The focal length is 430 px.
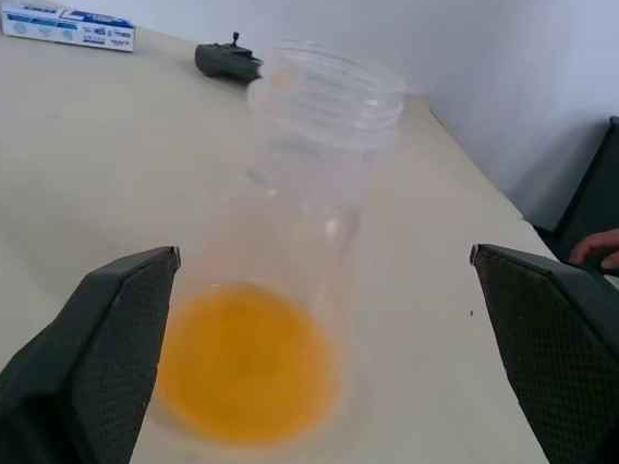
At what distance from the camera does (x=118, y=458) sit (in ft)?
0.217

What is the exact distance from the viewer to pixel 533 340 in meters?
0.076

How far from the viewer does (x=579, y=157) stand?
95.1cm

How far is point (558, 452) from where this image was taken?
2.72 inches

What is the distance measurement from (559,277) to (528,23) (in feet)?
2.943

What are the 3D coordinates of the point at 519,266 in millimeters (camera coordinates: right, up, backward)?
(40, -7, -83)

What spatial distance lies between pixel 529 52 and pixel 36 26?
2.677 ft

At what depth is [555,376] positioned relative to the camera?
0.229ft

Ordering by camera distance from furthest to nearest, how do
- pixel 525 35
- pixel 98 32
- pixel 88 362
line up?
pixel 525 35
pixel 98 32
pixel 88 362

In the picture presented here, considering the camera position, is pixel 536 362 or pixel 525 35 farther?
pixel 525 35

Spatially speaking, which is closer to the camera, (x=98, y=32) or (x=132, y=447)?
(x=132, y=447)

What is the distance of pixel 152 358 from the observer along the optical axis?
0.271 ft

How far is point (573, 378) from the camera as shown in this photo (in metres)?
0.066

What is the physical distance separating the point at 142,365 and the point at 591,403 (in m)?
0.073

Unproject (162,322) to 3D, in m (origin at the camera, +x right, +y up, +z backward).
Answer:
(-0.031, -0.019, -0.090)

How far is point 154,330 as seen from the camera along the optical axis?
8.5 cm

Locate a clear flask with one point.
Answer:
(298,230)

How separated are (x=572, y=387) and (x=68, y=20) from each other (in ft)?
2.171
